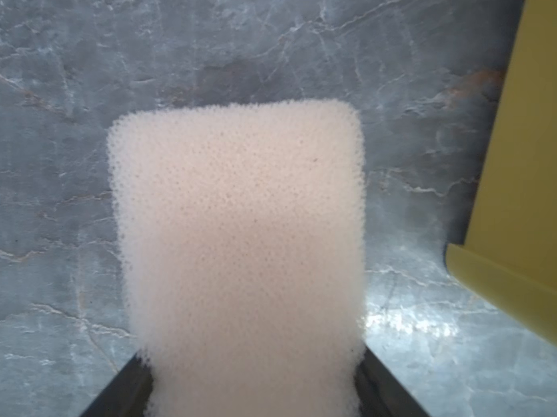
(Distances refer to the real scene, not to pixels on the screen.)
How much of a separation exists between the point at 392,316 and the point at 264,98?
114 millimetres

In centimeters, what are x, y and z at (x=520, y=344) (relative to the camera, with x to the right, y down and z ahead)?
(11.0, 5.8, 14.1)

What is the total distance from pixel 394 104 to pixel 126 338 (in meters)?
0.170

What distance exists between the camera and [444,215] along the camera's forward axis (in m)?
0.132

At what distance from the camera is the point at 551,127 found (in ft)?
0.323

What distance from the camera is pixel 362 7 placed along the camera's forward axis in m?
0.119

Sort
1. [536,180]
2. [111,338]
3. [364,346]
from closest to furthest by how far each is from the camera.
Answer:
[364,346] → [536,180] → [111,338]

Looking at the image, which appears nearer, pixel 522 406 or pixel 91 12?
pixel 91 12

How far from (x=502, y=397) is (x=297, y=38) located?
0.185 metres

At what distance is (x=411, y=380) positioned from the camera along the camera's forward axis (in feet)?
0.464

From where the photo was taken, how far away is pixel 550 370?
143 millimetres

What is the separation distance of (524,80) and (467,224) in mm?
57

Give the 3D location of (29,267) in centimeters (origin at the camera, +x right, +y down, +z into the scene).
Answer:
(-13.2, 2.9, 12.8)

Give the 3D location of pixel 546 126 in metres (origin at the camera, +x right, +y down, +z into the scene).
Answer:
(0.088, -0.026, 0.100)

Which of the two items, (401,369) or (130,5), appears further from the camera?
(401,369)

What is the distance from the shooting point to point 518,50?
0.117 metres

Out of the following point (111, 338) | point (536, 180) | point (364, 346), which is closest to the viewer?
point (364, 346)

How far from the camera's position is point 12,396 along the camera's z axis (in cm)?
13.7

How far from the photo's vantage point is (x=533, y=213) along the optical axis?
10.0 cm

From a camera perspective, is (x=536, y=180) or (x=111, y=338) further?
(x=111, y=338)

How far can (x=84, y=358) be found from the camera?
13.5 centimetres

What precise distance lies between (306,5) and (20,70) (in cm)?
14.0

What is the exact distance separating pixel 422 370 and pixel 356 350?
0.092m
